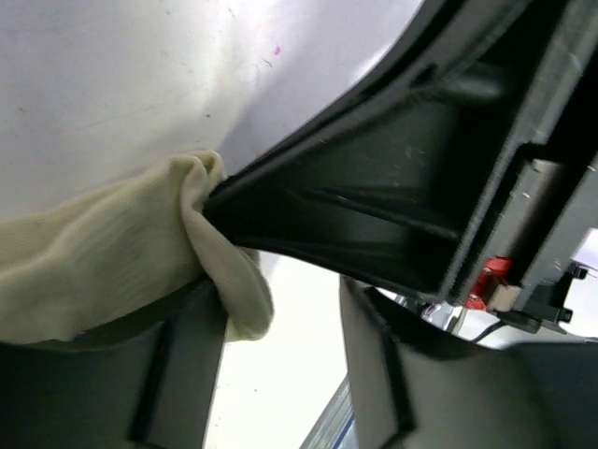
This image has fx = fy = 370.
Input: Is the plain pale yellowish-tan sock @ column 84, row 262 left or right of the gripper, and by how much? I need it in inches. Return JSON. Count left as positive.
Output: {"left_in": 2.0}
